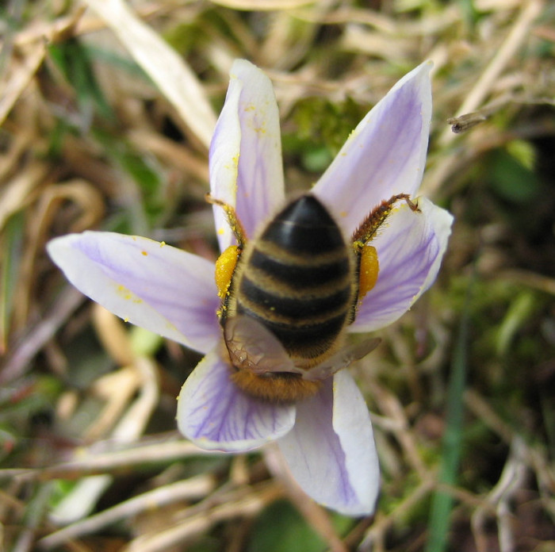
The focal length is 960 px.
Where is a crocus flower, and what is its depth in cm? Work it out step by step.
Pixel: (254, 197)
Endpoints: (231, 450), (419, 67)
Apparent size = √((419 - 231)² + (450 - 67)²) = 427 px
Physical size ≈ 2.3 cm
Depth = focal length × physical size / apparent size = 960 × 2.3 / 427 = 5.2 cm
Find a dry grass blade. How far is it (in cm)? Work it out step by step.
Pixel: (132, 508)
Endpoints: (37, 543), (213, 480)
Apparent size = √((213 - 37)² + (543 - 480)²) = 187 px
Physical size ≈ 1.3 cm
Depth = focal length × physical size / apparent size = 960 × 1.3 / 187 = 6.7 cm
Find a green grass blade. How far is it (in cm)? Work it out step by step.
Pixel: (452, 435)
Endpoints: (438, 550), (471, 278)
Apparent size = √((471 - 438)² + (550 - 278)²) = 274 px
Physical size ≈ 1.7 cm
Depth = focal length × physical size / apparent size = 960 × 1.7 / 274 = 6.0 cm
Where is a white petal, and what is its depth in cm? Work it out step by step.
Pixel: (246, 151)
Endpoints: (223, 250), (250, 63)
Apparent size = √((250 - 223)² + (250 - 63)²) = 189 px
Physical size ≈ 1.0 cm
Depth = focal length × physical size / apparent size = 960 × 1.0 / 189 = 5.1 cm
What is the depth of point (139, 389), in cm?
7.2
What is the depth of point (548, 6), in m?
0.07
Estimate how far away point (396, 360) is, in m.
0.07
